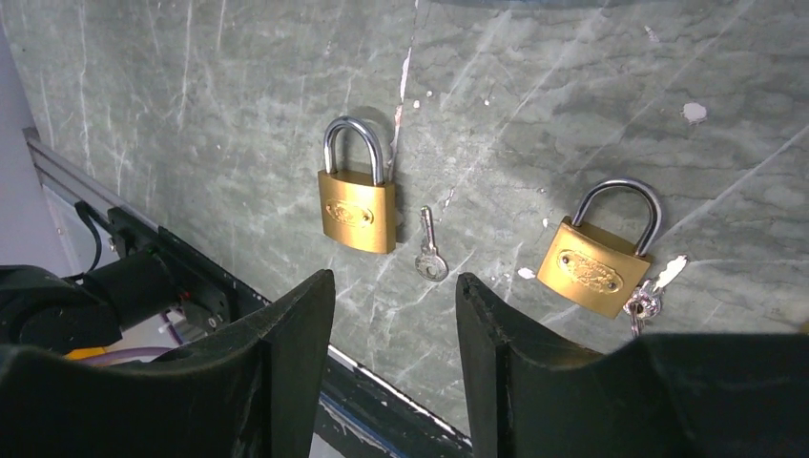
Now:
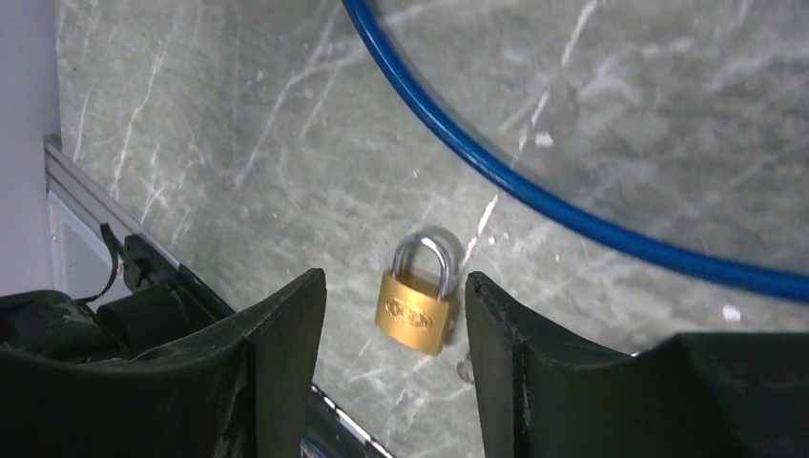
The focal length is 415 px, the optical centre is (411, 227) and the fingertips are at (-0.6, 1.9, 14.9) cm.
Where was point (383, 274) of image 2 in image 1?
[319, 174]
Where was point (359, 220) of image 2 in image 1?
[290, 126]
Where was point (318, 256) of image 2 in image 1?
[265, 178]
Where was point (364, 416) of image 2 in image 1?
[346, 342]
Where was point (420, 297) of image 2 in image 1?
[359, 190]
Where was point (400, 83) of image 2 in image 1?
out of view
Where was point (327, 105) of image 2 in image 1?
[230, 2]
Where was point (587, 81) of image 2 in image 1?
out of view
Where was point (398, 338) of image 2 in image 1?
[353, 245]
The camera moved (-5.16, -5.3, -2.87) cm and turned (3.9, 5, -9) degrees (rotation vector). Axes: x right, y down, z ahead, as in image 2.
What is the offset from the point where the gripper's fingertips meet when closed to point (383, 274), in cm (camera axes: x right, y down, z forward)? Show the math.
Match in image 1: (319, 174)
Lens distortion: small
With the camera's turn undone = (319, 174) rotated by (-3.9, -5, 9) degrees = (289, 185)
Parallax in x = 289 - 383 = -94 px
Pixels from centre = 289 - 411 = -122 px
Depth = (focal length * move right - pixels from centre * move ahead) / parallax = (415 * (-5.16) - (-122) * (-2.87)) / (-94) = (-2141.4 - 350.14) / (-94) = -2491.54 / (-94) = 26.5 cm
Right of the camera = (x - centre x) * depth / focal length = (383 - 411) * 26.5 / 415 = -1.8 cm
Down from the camera = (y - centre y) * depth / focal length = (274 - 227) * 26.5 / 415 = 3.0 cm
From the fingertips = (right, down, depth) - fingertips = (-1.8, 3.0, 26.5) - (-0.6, 1.9, 14.9) = (-1.2, 1.1, 11.6) cm
If I closed now, would that point be between the fingertips? no
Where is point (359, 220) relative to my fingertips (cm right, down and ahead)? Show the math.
Match in image 1: (290, 126)
Lens distortion: small
With the camera's turn undone = (290, 126) rotated by (-3.9, -5, 9) degrees = (268, 132)
Parallax in x = 268 - 359 = -91 px
Pixels from centre = 268 - 411 = -143 px
Depth = (focal length * move right - pixels from centre * move ahead) / parallax = (415 * (-5.16) - (-143) * (-2.87)) / (-91) = (-2141.4 - 410.41) / (-91) = -2551.81 / (-91) = 28.0 cm
Right of the camera = (x - centre x) * depth / focal length = (359 - 411) * 28.0 / 415 = -3.5 cm
Down from the camera = (y - centre y) * depth / focal length = (220 - 227) * 28.0 / 415 = -0.5 cm
From the fingertips = (right, down, depth) - fingertips = (-3.5, -0.5, 28.0) - (-0.6, 1.9, 14.9) = (-2.9, -2.4, 13.1) cm
If I closed now, would that point be between the fingertips? no
